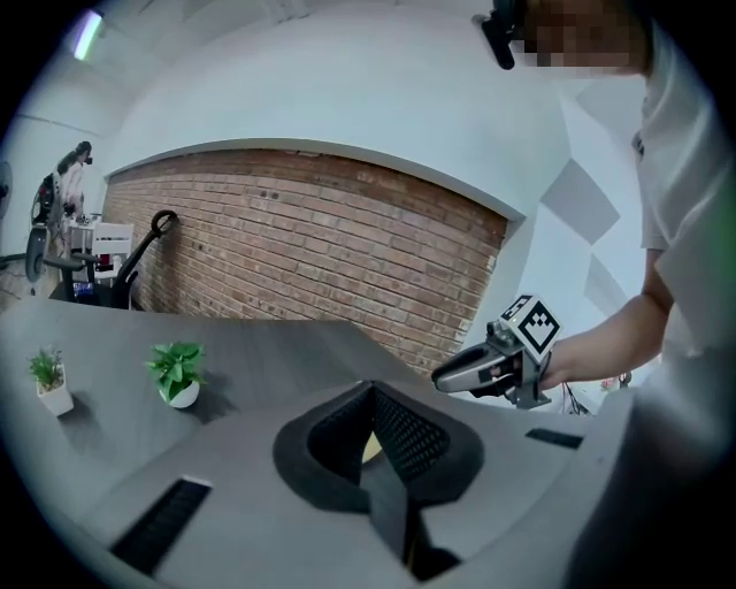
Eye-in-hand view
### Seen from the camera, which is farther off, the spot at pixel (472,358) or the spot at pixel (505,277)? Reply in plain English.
In this photo, of the spot at pixel (472,358) and the spot at pixel (505,277), the more distant one is the spot at pixel (505,277).

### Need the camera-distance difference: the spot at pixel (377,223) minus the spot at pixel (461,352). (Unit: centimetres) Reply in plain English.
From the viewpoint, the spot at pixel (377,223) is farther than the spot at pixel (461,352) by approximately 42.6 cm.

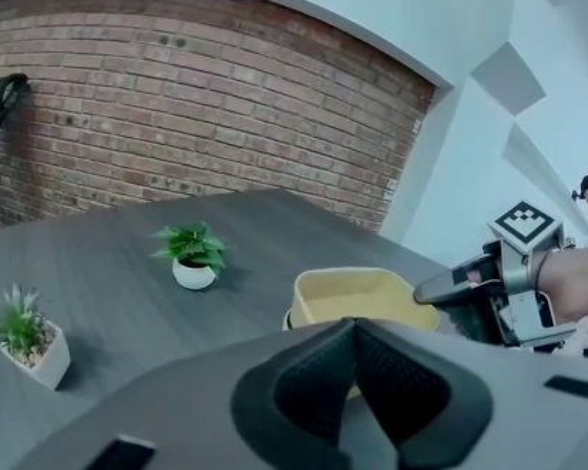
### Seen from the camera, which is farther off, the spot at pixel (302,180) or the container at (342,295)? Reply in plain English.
In this photo, of the spot at pixel (302,180) and the container at (342,295), the more distant one is the spot at pixel (302,180).

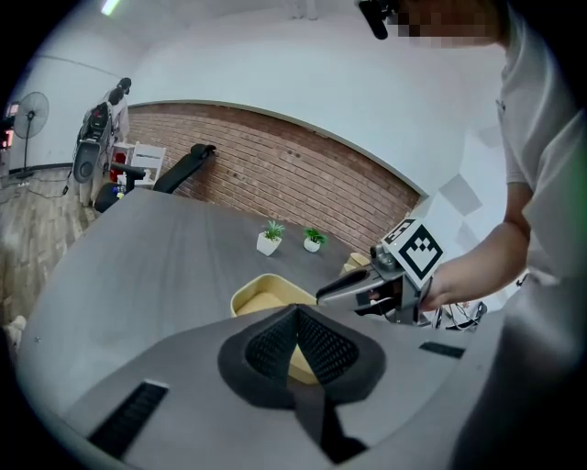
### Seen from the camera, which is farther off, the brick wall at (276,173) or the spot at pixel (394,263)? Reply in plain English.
In this photo, of the brick wall at (276,173) and the spot at pixel (394,263), the more distant one is the brick wall at (276,173).

